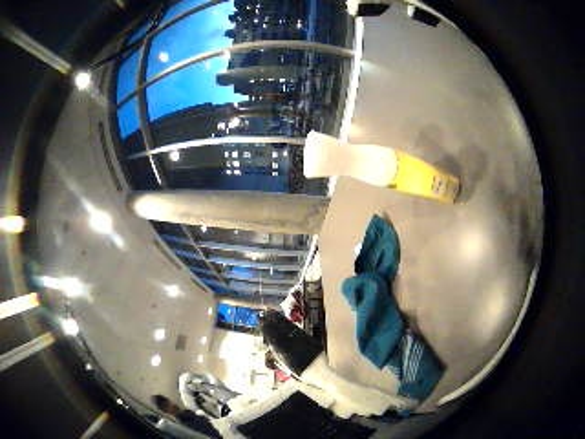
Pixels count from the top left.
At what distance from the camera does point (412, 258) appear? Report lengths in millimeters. 223 mm
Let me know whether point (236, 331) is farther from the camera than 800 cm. no
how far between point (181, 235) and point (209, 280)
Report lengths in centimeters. 267.0 cm
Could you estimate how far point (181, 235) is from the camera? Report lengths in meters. 3.359 m
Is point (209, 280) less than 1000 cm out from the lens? yes
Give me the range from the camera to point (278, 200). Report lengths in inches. 71.2 in
